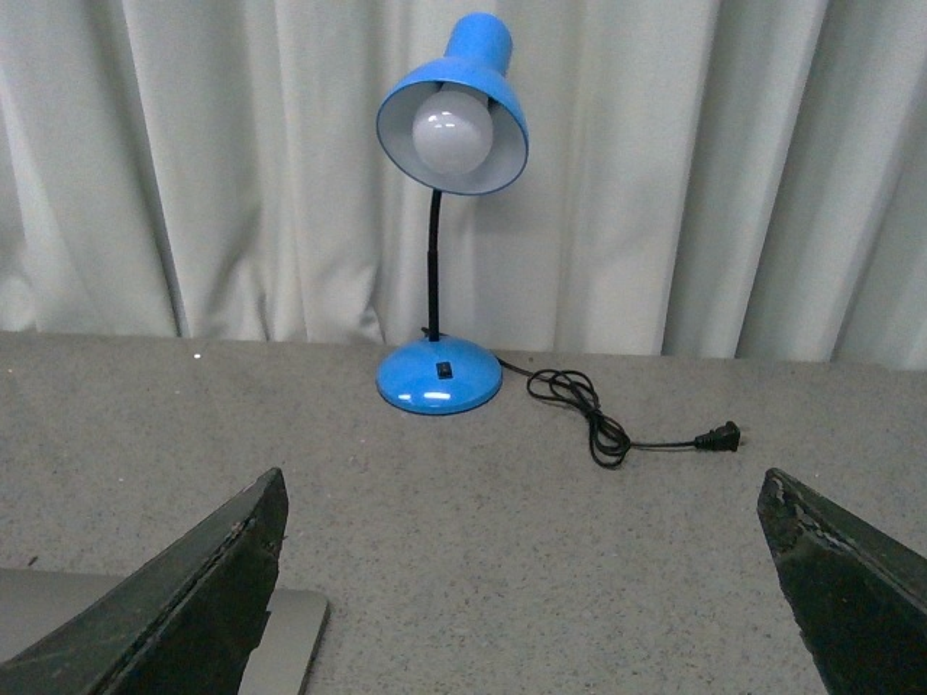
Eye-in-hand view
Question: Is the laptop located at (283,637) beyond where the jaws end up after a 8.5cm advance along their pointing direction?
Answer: yes

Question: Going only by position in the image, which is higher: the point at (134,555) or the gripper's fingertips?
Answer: the gripper's fingertips

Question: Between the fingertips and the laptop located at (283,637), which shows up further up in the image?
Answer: the fingertips

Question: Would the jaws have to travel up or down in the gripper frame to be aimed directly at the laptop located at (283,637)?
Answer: down

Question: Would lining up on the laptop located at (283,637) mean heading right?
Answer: no

